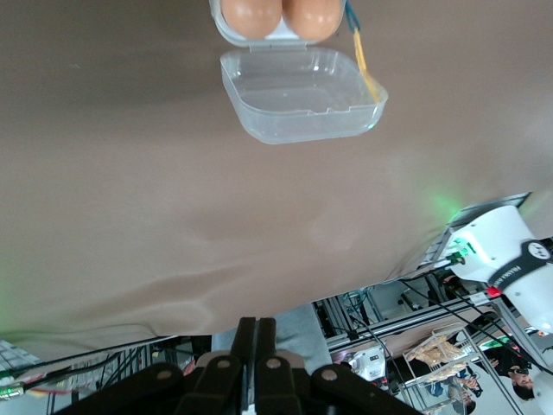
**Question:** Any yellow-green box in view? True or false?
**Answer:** false

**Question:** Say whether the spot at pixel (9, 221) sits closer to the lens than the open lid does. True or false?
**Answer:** false

